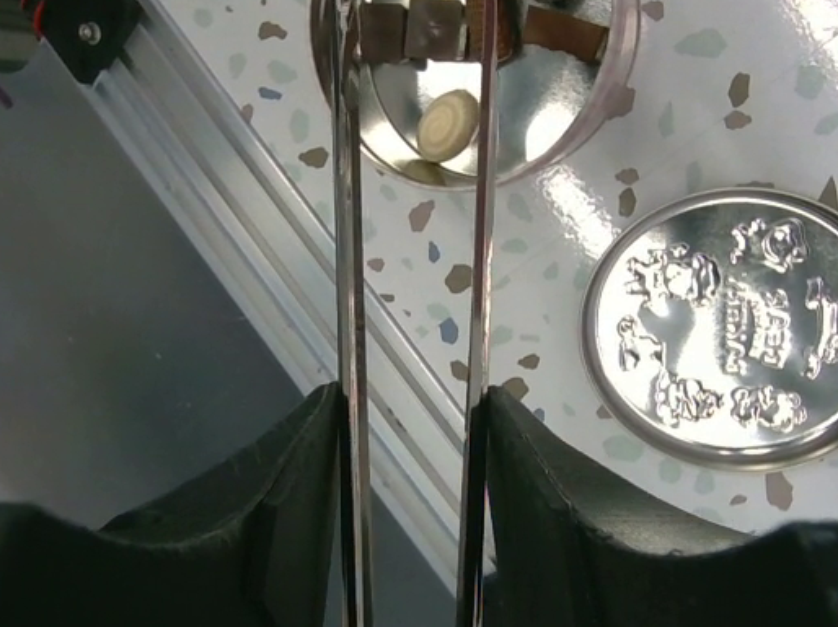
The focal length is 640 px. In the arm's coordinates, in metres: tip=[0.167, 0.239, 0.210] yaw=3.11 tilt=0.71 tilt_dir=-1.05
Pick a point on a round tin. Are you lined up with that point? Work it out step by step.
Round tin: pixel (615, 67)
Spot straight below the gripper: (580, 254)
Offset right in the picture: about 0.013 m
Offset up in the picture: about 0.087 m
Picture right, in the arm's axes = (cos(yaw), sin(yaw)) = (cos(3.11), sin(3.11)) = (-1.000, 0.032)
Picture up, in the arm's axes = (-sin(yaw), cos(yaw)) = (-0.032, -1.000)
Move = offset right * picture right + offset up * picture up = 0.013 * (-1.000, 0.032) + 0.087 * (-0.032, -1.000) = (-0.016, -0.087) m
New position = tip + move = (0.167, 0.239) + (-0.016, -0.087) = (0.151, 0.152) m
Length of the move = sqrt((-0.016)^2 + (-0.087)^2) = 0.088 m
Lined up (within 0.02 m)? 0.088 >= 0.02, so no
